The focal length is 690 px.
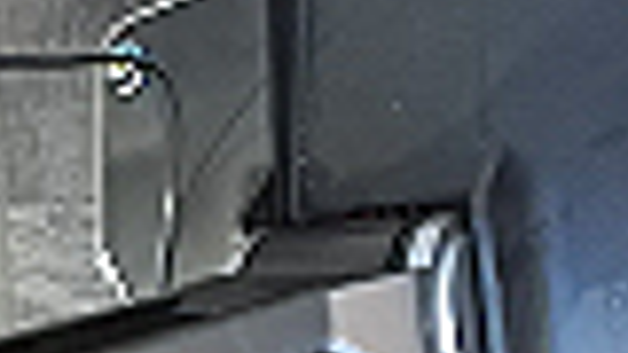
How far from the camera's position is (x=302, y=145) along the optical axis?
2.080 ft

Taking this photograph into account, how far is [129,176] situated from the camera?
0.712 meters

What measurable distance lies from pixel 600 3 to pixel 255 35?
297 mm

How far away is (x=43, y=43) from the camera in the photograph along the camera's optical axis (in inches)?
47.25

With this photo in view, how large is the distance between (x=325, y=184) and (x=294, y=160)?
39mm

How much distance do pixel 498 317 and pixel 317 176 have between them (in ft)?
0.712

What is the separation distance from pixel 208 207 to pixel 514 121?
293 mm

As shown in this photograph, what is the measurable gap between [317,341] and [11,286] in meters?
1.112

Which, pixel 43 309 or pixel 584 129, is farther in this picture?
pixel 43 309

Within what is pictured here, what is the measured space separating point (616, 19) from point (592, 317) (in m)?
0.201

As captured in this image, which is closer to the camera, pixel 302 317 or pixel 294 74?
pixel 302 317

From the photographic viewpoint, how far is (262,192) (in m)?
0.615

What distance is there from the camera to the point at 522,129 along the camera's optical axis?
502 mm

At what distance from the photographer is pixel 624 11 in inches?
18.75

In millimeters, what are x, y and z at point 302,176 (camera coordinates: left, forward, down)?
(11, 626, 0)

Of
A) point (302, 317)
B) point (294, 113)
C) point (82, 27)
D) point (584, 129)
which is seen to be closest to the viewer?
point (302, 317)

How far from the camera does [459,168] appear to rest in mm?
549

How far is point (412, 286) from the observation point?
41.5 cm

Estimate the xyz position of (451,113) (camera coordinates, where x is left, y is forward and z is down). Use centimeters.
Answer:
(-11.0, 56.3, -5.0)

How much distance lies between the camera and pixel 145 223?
693 millimetres

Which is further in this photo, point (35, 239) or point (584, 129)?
point (35, 239)

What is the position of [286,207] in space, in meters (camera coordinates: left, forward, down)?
(0.025, 0.614, 0.028)

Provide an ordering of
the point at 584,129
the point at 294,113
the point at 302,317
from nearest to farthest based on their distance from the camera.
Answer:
the point at 302,317
the point at 584,129
the point at 294,113
